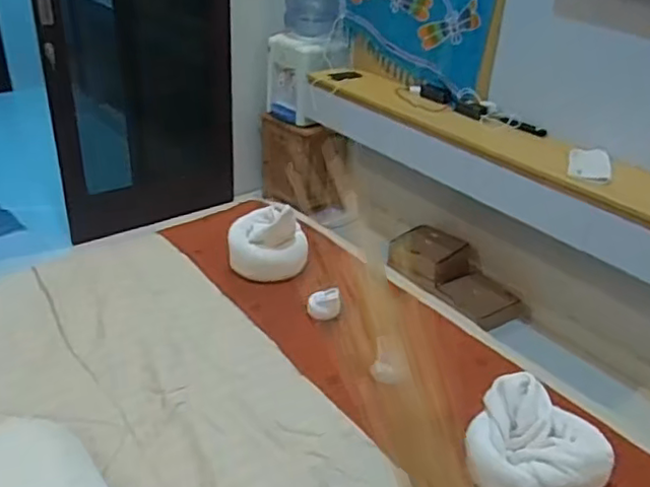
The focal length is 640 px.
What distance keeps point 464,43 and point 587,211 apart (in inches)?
29.69

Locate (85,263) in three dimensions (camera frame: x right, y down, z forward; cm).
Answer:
(-56.1, 4.6, 148.8)

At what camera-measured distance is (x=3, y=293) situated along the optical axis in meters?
1.403

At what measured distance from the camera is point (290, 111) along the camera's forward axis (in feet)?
9.379

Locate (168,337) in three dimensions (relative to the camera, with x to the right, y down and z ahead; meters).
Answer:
(-0.321, 0.192, 1.302)

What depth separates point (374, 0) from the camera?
2501mm

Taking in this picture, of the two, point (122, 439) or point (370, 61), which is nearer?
point (122, 439)

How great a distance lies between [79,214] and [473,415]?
2.103 m

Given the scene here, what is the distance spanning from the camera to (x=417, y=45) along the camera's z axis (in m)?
2.437

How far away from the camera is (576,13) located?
6.507 feet

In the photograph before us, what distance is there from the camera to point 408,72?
8.159 ft

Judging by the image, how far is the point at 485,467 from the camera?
103.1 cm

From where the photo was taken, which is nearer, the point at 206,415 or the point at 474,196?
the point at 206,415

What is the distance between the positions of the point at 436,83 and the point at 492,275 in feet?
2.554

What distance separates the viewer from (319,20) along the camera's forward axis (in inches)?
105.80

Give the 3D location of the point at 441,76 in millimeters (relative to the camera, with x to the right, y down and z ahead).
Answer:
(433, -623, 2389)

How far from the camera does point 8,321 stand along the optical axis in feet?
4.382

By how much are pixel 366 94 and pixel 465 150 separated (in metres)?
0.488

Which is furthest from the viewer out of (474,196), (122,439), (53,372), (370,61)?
(370,61)

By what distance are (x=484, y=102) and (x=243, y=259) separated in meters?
1.214

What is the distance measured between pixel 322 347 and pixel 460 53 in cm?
141.4

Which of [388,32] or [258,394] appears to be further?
[388,32]

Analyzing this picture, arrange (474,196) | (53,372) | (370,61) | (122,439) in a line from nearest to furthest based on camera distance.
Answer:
1. (122,439)
2. (53,372)
3. (474,196)
4. (370,61)
